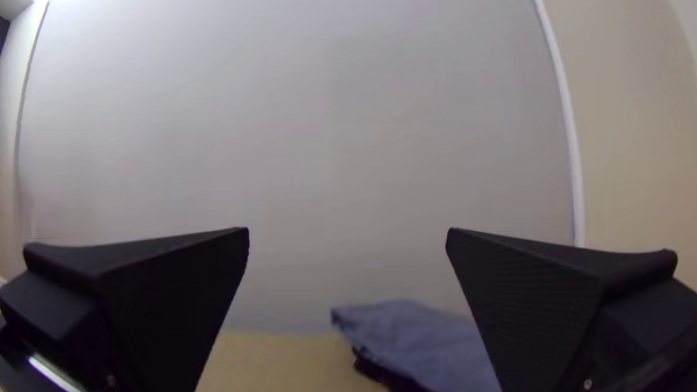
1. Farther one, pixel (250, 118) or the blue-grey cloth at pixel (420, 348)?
Pixel (250, 118).
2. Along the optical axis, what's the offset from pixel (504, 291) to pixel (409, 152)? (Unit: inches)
Around 22.7 inches.
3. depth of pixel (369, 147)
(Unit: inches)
Around 25.7 inches.
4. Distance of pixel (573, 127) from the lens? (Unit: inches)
Around 23.9 inches.
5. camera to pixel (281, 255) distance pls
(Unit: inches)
Around 26.1 inches.
